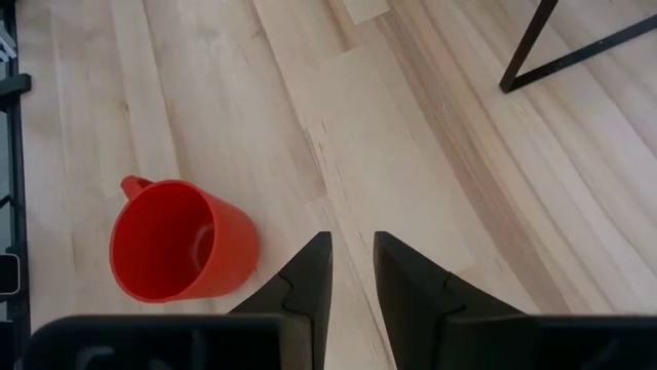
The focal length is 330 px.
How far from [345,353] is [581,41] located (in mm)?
350

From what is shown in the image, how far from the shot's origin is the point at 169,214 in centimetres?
27.6

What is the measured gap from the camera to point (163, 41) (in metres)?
0.411

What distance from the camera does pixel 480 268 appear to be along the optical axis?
269mm

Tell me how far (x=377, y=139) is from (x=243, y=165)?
0.136m

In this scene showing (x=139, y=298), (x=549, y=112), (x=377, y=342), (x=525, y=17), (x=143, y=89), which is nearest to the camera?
(x=139, y=298)

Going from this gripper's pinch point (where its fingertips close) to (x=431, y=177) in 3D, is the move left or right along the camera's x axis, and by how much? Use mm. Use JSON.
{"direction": "right", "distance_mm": 84}

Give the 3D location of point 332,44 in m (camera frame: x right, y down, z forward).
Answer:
(0.007, -0.153, 0.359)

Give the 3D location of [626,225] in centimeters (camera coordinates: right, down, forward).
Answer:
(23.4, 3.0, 25.7)

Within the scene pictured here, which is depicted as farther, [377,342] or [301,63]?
[301,63]

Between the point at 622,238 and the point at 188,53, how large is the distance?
0.463m

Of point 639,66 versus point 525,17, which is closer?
point 639,66

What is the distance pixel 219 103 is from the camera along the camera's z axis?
367 mm

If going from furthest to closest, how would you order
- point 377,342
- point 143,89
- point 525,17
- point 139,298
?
point 143,89 > point 525,17 > point 377,342 > point 139,298

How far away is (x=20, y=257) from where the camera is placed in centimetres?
35.7

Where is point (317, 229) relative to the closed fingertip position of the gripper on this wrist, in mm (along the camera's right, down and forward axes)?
(-18, 21, 196)

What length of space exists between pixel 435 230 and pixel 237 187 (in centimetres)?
19.2

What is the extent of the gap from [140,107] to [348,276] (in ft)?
1.014

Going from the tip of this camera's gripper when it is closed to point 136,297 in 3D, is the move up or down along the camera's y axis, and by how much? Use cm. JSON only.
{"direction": "down", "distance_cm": 5.6}

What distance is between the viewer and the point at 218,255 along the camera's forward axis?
0.227 m

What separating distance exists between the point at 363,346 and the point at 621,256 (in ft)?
0.690

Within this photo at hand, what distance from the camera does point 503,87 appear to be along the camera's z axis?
1.000 ft

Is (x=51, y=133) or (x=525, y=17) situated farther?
(x=51, y=133)

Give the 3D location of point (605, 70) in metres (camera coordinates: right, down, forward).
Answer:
(0.248, -0.103, 0.293)

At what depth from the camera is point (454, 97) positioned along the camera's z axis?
1.032 feet

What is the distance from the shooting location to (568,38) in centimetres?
30.8

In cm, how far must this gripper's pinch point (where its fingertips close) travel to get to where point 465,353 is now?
5.6
